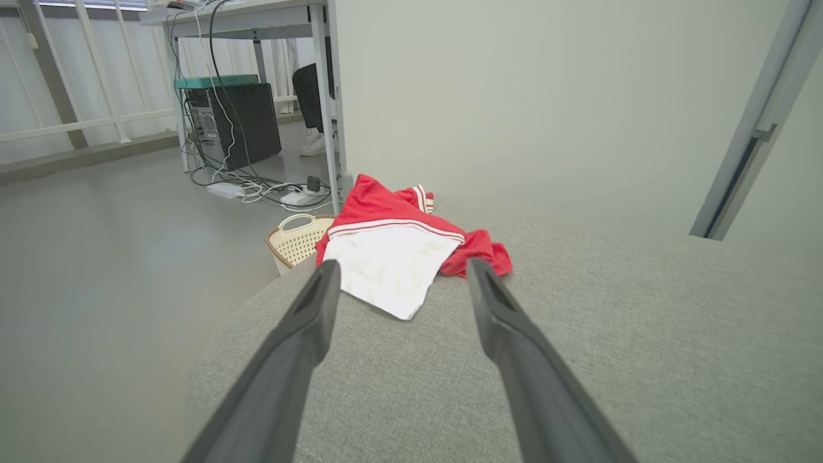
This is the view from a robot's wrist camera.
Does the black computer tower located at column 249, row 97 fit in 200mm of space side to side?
No.
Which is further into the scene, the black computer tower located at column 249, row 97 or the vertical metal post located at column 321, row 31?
It's the black computer tower.
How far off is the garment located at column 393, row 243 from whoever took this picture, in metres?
I'd say 0.332m.
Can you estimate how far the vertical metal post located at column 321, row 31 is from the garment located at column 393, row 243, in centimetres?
They're about 87.5cm apart.
